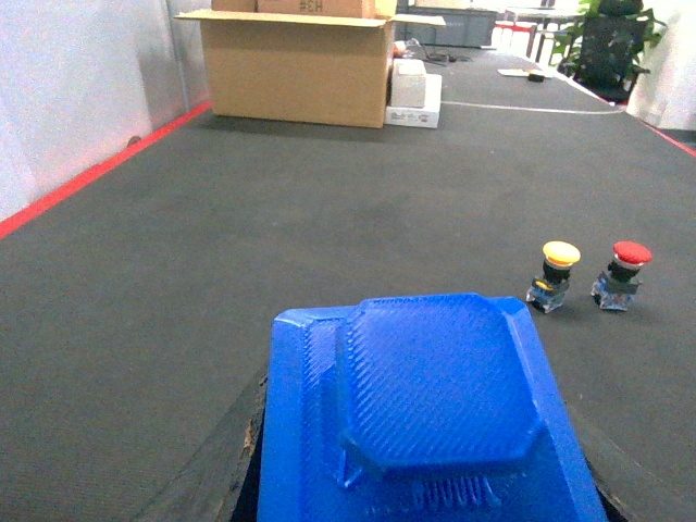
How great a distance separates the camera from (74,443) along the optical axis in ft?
1.17

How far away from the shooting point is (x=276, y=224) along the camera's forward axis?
67.7cm

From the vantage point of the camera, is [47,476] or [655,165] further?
[655,165]

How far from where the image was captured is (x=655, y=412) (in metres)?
0.40

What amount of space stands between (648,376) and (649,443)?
8.6 cm

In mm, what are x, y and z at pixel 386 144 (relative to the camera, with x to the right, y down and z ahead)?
(68, -299, 1030)

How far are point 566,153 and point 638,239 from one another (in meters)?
0.42

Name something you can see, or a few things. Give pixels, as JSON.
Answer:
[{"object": "cardboard box", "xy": [299, 65]}]

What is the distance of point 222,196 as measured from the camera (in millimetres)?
758

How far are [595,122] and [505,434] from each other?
148.1 cm

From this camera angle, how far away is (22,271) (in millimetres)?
557

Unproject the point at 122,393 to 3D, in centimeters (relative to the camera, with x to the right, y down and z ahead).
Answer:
(-21.4, 11.1, 40.0)

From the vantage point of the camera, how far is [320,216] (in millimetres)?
703

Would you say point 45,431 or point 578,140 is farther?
point 578,140

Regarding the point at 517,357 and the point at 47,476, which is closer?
the point at 517,357

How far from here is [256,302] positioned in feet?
1.69

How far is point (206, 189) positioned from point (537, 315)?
22.93 inches

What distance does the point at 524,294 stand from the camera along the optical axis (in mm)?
543
